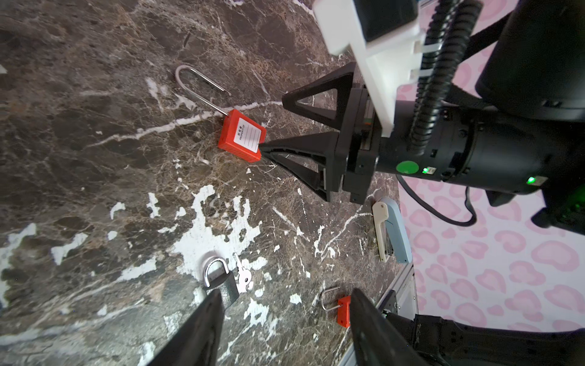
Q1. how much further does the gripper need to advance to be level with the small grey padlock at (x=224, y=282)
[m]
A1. Approx. 0.083 m

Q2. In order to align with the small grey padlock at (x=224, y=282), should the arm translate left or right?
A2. Left

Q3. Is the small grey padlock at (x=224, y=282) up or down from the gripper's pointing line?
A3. Down

